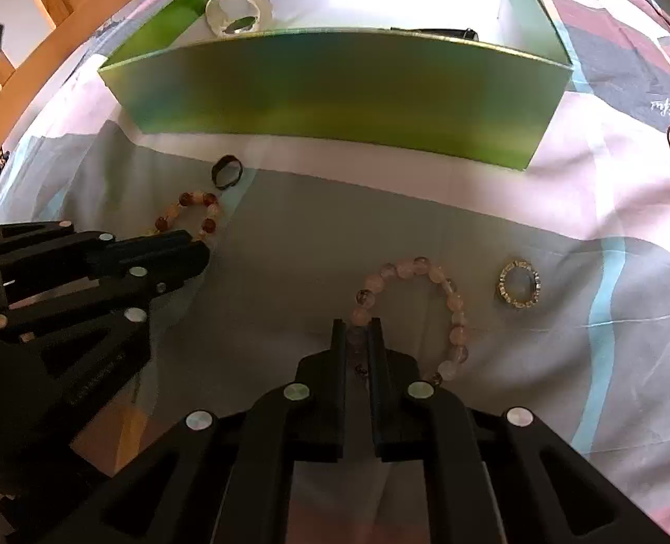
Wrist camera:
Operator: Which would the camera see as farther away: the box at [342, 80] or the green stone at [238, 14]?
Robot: The green stone lies farther out.
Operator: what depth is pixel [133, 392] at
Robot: Looks like 13.7 centimetres.
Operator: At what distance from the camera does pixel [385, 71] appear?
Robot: Looks like 11.5 centimetres.
